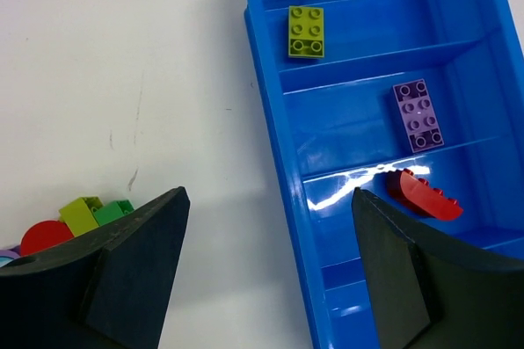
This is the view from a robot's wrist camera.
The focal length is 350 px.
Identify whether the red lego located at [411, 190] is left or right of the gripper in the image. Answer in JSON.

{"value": "right"}

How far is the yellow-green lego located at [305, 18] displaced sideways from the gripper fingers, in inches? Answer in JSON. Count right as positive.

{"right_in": 1.1}

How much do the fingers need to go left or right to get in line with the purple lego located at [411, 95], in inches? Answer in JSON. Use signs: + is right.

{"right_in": 4.9}

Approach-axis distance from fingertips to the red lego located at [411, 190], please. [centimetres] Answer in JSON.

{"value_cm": 7.8}

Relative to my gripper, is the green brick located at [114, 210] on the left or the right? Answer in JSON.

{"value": "left"}

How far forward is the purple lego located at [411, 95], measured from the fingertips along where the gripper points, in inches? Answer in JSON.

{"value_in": 6.3}

